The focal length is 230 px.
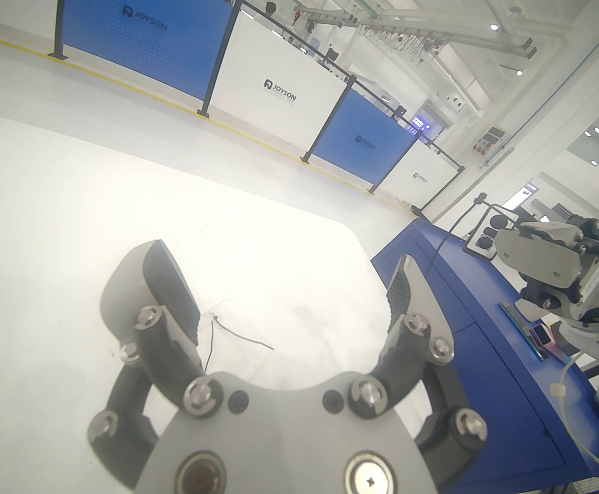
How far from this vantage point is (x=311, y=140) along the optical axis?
10.415 feet

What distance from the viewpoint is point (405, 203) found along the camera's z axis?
4.38m

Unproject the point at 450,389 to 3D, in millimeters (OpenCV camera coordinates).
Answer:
(54, 48, 72)

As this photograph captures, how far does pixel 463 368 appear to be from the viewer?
477 millimetres

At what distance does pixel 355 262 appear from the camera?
0.61 m

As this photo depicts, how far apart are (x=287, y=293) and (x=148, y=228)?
0.850ft

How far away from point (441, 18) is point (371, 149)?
3.12 metres

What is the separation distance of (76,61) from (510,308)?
12.346 feet

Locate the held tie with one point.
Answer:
(442, 240)

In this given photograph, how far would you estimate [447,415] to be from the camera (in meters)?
0.07

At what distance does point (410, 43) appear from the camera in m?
3.97

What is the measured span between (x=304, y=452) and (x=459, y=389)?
59mm

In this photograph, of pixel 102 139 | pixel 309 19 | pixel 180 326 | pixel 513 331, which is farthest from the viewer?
pixel 309 19

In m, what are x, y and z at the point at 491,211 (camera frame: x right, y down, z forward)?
(0.247, -0.043, 0.264)

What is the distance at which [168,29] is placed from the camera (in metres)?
2.04

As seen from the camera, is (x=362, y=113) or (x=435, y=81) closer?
(x=362, y=113)

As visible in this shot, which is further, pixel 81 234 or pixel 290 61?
pixel 290 61

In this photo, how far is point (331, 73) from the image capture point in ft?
8.54
